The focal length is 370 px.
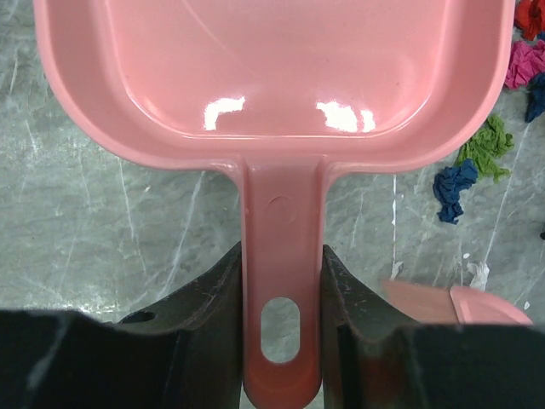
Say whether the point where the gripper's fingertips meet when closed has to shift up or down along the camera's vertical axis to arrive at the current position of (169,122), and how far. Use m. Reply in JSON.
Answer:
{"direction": "up", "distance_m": 0.048}

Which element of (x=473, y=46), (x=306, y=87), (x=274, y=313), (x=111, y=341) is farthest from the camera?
(x=274, y=313)

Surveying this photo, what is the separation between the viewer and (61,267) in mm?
250

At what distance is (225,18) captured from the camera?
0.427ft

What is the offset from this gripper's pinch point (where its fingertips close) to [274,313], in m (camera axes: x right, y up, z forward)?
(-0.004, -0.069, 0.144)

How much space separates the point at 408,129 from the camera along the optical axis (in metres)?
0.128

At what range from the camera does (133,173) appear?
0.849 ft

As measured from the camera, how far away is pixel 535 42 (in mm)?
338

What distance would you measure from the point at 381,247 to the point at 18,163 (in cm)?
27.3

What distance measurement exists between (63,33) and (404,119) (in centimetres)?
11.4

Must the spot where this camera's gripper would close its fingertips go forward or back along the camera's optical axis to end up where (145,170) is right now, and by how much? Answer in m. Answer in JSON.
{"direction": "forward", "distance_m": 0.112}

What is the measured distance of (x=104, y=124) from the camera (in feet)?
0.386

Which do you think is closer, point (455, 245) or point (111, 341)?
point (111, 341)

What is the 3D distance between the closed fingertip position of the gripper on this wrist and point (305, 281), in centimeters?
3.2

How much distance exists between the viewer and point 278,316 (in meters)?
0.294

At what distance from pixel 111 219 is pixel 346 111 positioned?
0.187 metres

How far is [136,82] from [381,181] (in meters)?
0.232

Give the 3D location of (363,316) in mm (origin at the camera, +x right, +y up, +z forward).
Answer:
(19, -23, 75)

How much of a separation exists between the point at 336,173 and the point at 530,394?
0.088 meters

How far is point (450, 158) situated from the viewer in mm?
333

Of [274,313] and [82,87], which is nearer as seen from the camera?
[82,87]

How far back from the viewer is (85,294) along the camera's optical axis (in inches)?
10.03

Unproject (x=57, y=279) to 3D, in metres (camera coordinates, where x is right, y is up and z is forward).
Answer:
(-0.140, -0.049, 0.250)

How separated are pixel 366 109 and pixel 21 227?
22.7 centimetres

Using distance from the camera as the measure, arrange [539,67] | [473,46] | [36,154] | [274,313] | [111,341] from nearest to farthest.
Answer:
[111,341]
[473,46]
[36,154]
[274,313]
[539,67]

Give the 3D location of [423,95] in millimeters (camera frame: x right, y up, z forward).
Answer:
(55, 40, 130)

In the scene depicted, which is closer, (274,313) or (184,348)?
(184,348)
